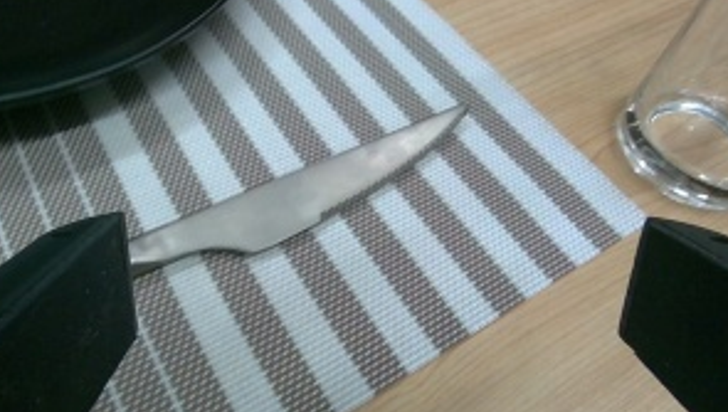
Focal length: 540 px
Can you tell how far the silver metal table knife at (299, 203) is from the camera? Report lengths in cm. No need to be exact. 17
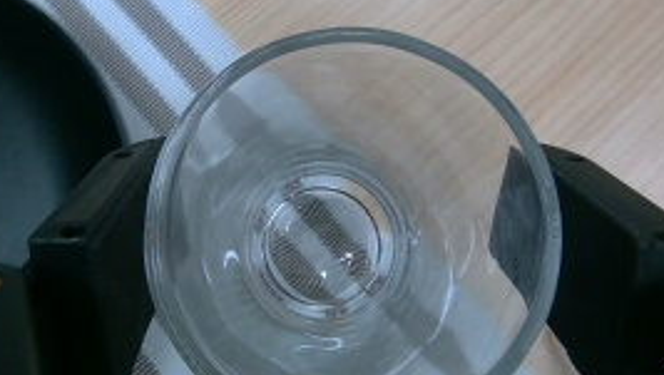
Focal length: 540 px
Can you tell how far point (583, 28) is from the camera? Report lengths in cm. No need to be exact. 22
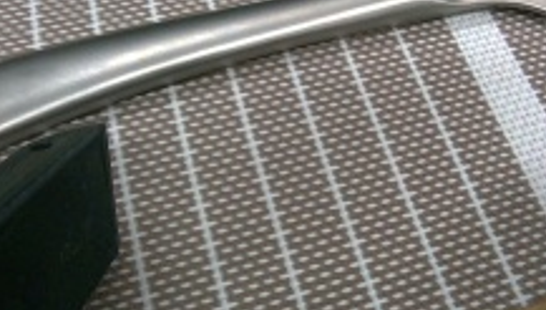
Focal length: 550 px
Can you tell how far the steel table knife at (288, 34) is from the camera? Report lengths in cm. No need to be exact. 12
